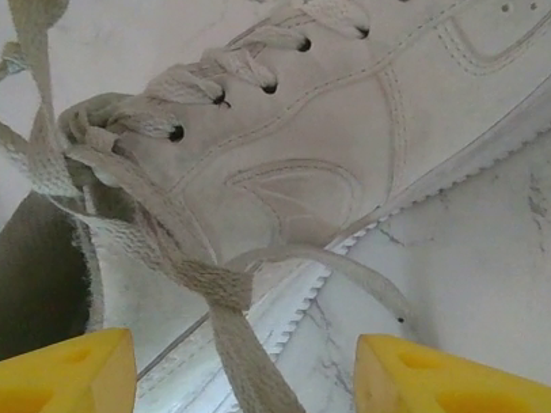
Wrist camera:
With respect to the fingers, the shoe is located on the right.
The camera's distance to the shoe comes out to 12.4 centimetres.
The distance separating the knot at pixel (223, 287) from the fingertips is 2.1 centimetres.
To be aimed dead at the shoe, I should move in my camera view up.
